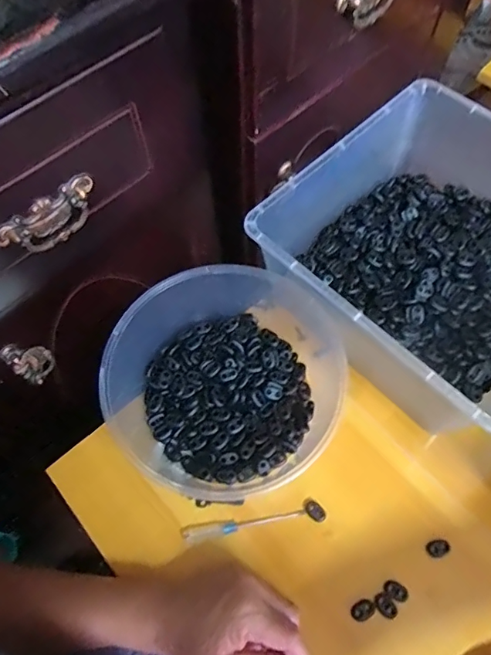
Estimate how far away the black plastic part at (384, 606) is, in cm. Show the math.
Edges: (375, 596), (396, 616)
Physical span: about 2.7 cm
Apparent span = sqrt((396 - 375)^2 + (616 - 596)^2) = 29 px
Focal length: about 480 px
Distance = focal length * physical span / apparent span = 480 * 2.7 / 29 = 44.7 cm
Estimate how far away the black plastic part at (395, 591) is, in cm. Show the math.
Edges: (385, 582), (407, 599)
Physical span: about 2.6 cm
Apparent span = sqrt((407 - 385)^2 + (599 - 582)^2) = 28 px
Distance = focal length * physical span / apparent span = 480 * 2.6 / 28 = 44.6 cm
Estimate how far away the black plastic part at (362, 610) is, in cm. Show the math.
Edges: (350, 610), (375, 610)
Physical span: about 2.3 cm
Apparent span = 375 - 350 = 25 px
Distance = focal length * physical span / apparent span = 480 * 2.3 / 25 = 44.2 cm
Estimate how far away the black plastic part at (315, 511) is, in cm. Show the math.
Edges: (306, 502), (323, 520)
Physical span: about 2.6 cm
Apparent span = sqrt((323 - 306)^2 + (520 - 502)^2) = 25 px
Distance = focal length * physical span / apparent span = 480 * 2.6 / 25 = 49.9 cm
